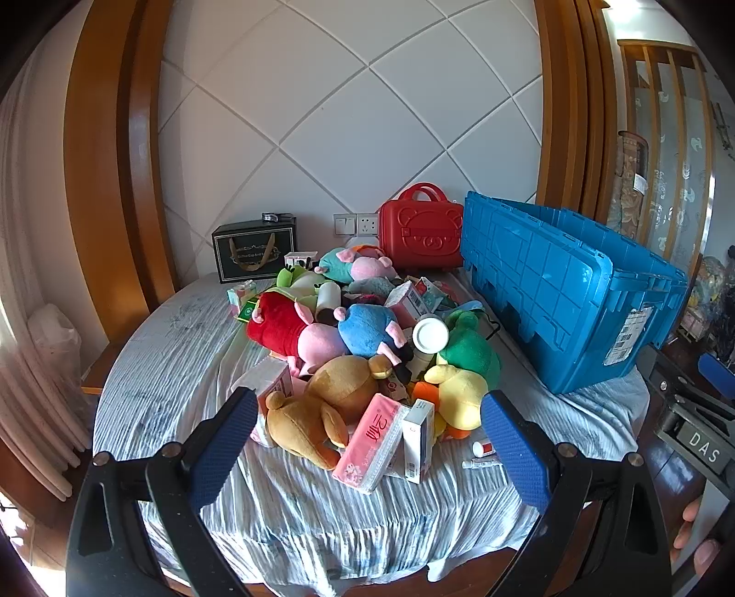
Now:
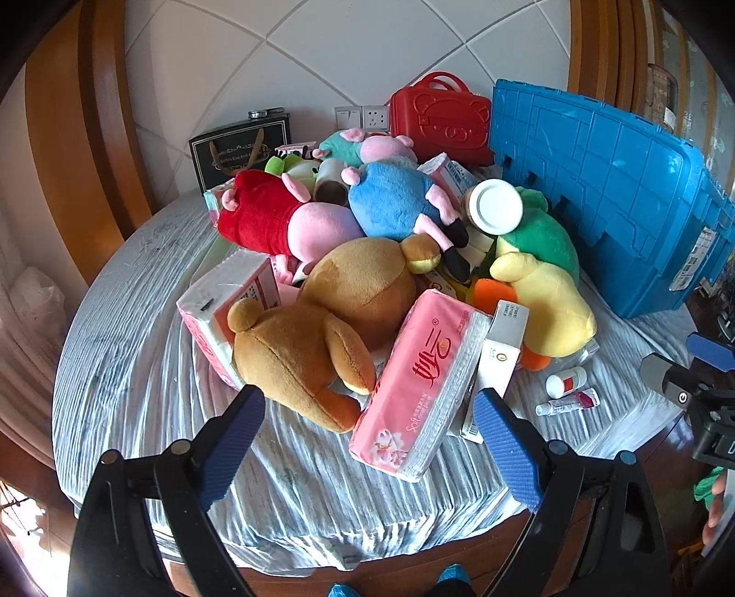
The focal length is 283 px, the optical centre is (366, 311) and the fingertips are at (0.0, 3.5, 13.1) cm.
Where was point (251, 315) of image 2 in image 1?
[280, 401]
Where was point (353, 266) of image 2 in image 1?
[338, 376]
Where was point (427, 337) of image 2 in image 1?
[374, 418]
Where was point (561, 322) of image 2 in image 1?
[462, 410]
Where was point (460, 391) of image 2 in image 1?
[391, 446]
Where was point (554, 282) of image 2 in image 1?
[462, 384]
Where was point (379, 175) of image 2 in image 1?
[356, 315]
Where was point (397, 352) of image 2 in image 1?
[359, 425]
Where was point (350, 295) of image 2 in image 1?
[336, 392]
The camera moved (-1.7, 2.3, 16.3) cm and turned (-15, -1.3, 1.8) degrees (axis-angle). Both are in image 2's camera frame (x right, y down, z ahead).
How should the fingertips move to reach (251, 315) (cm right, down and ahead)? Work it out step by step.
Match in image 1: (280, 401)
Lens distortion: small
With the camera's turn undone = (280, 401) rotated by (15, 1.3, -1.8) degrees = (292, 326)
Disparity in x = 292 − 251 = 41 px
Pixels from centre = 292 − 366 = -74 px
Depth = (focal length × move right − pixels from centre × move ahead) ÷ disparity = (283 × (-1.7) − (-74) × 16.3) ÷ 41 = (-481.1 − (-1206.2)) ÷ 41 = 725.1 ÷ 41 = 17.7 cm
Right of the camera ≈ -7.6 cm
Down from the camera ≈ 0.3 cm
From the fingertips = (right, down, depth) − fingertips = (-7.6, 0.3, 17.7) − (0.0, 3.5, 13.1) = (-7.6, -3.2, 4.6) cm
Between the fingers? no
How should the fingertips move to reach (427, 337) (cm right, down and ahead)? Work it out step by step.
Match in image 1: (374, 418)
Lens distortion: small
With the camera's turn undone = (374, 418) rotated by (15, 1.3, -1.8) degrees = (382, 339)
Disparity in x = 382 − 427 = -45 px
Pixels from centre = 382 − 366 = 16 px
Depth = (focal length × move right − pixels from centre × move ahead) ÷ disparity = (283 × (-1.7) − 16 × 16.3) ÷ (-45) = (-481.1 − 260.8) ÷ (-45) = -741.9 ÷ (-45) = 16.5 cm
Right of the camera ≈ 3.7 cm
Down from the camera ≈ 1.6 cm
From the fingertips = (right, down, depth) − fingertips = (3.7, 1.6, 16.5) − (0.0, 3.5, 13.1) = (3.7, -1.9, 3.4) cm
Between the fingers? no
